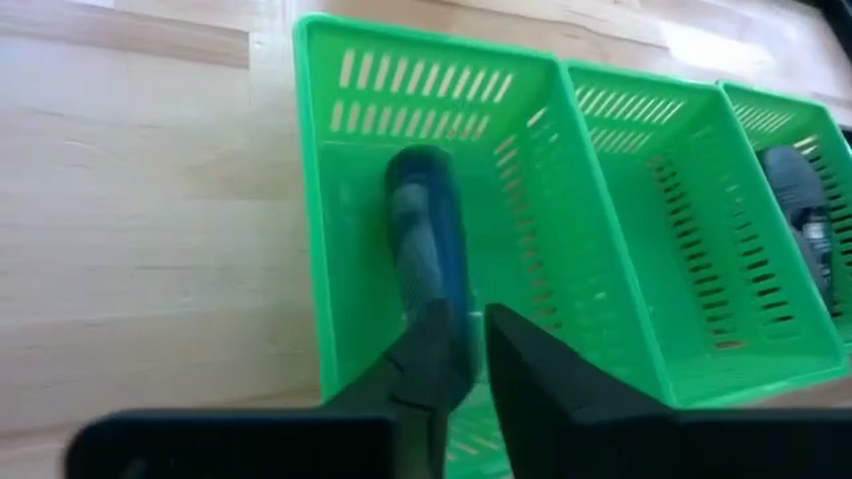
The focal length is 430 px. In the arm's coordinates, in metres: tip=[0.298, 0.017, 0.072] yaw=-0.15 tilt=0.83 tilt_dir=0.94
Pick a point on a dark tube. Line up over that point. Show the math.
Dark tube: pixel (429, 253)
Going straight down, the gripper lands at: (369, 352)
Error right in the image ≈ 0.003 m
Error up in the image ≈ 0.027 m
Image right, in the arm's axes = (cos(yaw), sin(yaw)) = (cos(-0.15), sin(-0.15)) = (0.989, -0.149)
Image up, in the arm's axes = (-sin(yaw), cos(yaw)) = (0.149, 0.989)
Move = error right × image right + error up × image up = 0.003 × (0.989, -0.149) + 0.027 × (0.149, 0.989) = (0.007, 0.026) m
Target = tip + move = (0.298, 0.017) + (0.007, 0.026) = (0.305, 0.043) m
Distance to move = √(0.007² + 0.026²) = 0.027 m
Lined up already (within 0.02 m)? 0.027 ≥ 0.02, so no
